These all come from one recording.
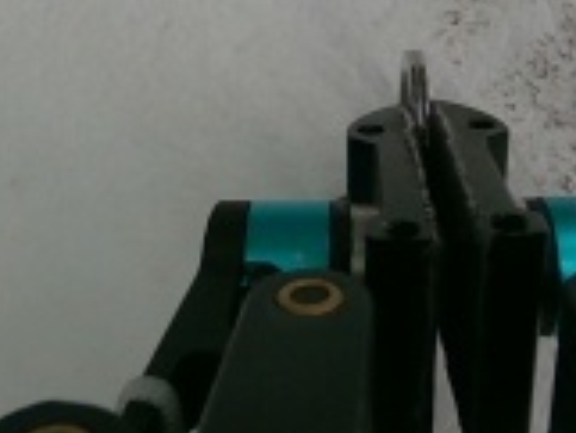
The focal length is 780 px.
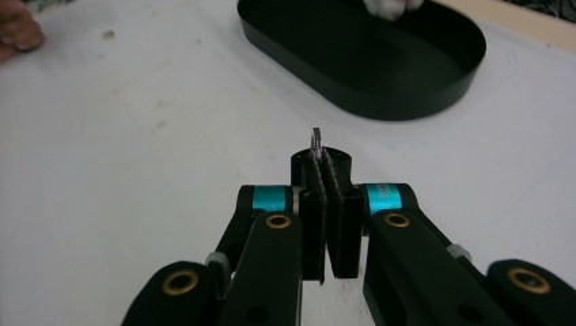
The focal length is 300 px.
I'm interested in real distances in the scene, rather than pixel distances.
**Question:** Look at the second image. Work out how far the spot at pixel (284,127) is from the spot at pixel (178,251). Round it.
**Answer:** 14 cm

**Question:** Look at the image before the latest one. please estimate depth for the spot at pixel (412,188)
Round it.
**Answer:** 9 cm

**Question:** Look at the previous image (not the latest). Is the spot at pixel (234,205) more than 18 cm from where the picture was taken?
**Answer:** no

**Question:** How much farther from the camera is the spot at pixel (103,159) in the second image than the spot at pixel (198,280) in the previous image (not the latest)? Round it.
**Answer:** 20 cm

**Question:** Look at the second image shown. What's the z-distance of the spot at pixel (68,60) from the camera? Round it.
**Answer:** 40 cm

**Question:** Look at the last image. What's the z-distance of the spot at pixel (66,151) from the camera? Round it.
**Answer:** 29 cm

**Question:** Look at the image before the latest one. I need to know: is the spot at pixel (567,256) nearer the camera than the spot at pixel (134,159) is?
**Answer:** yes

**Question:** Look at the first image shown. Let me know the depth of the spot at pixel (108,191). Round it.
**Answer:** 13 cm

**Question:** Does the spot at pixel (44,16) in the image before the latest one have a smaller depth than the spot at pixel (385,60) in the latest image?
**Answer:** yes

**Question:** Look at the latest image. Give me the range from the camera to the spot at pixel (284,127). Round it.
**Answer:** 27 cm

